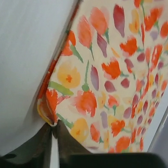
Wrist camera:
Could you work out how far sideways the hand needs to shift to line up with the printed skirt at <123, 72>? 87 mm right
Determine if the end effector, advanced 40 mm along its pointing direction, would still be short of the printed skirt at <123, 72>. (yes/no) yes
